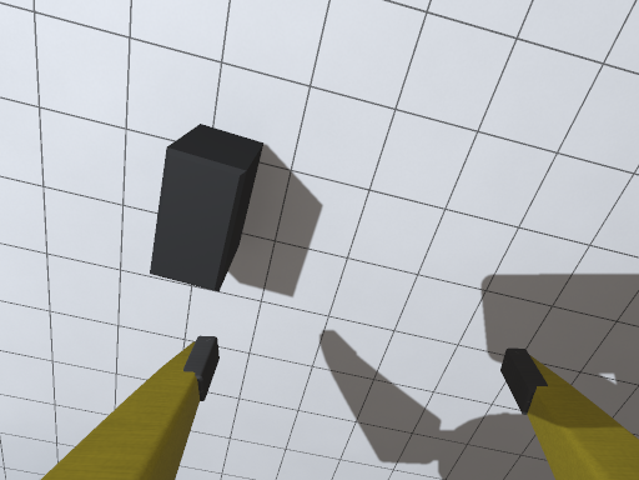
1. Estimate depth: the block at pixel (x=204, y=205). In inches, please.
The camera is 4.4 inches from the block at pixel (x=204, y=205).
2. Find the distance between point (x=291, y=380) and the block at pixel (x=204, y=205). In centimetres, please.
It comes to 10.2 centimetres.
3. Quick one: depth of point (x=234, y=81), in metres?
Point (x=234, y=81) sits about 0.128 metres away.
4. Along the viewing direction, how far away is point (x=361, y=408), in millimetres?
Close to 189 millimetres.
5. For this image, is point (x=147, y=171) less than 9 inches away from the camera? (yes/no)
yes
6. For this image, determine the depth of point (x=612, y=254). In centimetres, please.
Its depth is about 15.0 centimetres.
